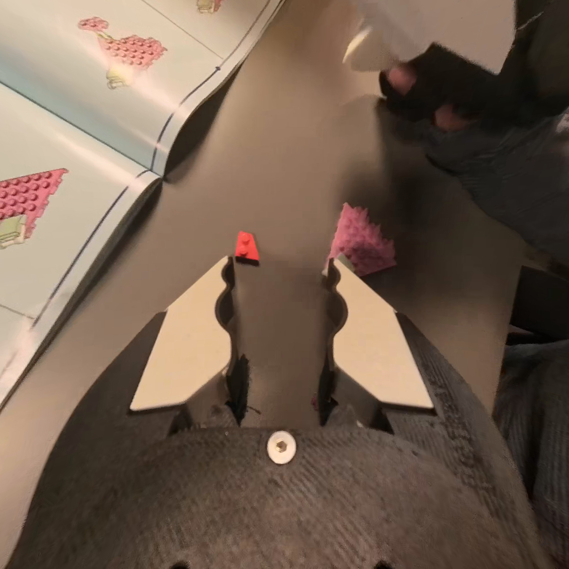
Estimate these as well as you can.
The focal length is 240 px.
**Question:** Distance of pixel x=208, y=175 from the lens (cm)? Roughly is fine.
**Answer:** 15cm

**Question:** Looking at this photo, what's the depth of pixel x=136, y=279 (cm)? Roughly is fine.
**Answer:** 14cm

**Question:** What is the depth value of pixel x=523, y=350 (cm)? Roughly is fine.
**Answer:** 29cm

